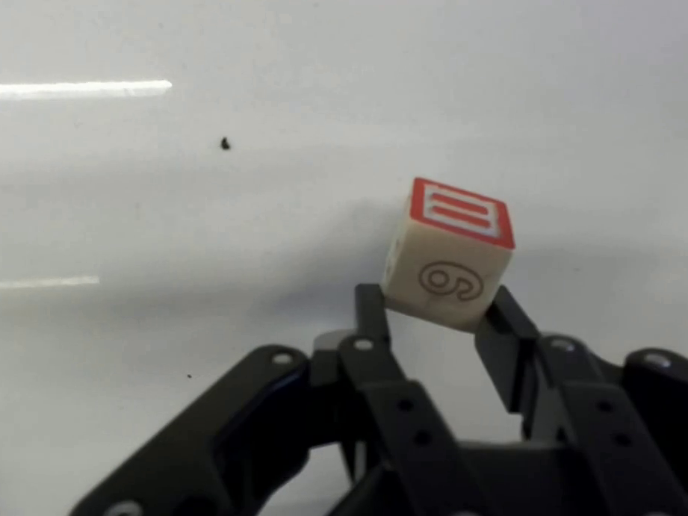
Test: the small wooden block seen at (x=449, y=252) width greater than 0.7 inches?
yes

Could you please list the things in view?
I can see a small wooden block with a red-bordered face, a black gripper, and a pale, shiny surface with a few dark specks.

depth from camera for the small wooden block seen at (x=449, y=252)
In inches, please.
5.6 inches

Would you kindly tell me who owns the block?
I'm sorry, but the photo can't tell me who owns it.

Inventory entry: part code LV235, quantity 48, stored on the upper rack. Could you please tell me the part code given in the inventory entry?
The part code is LV235.

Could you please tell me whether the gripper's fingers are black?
Yes, the gripper's fingers are black.

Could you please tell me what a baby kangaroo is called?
A joey.

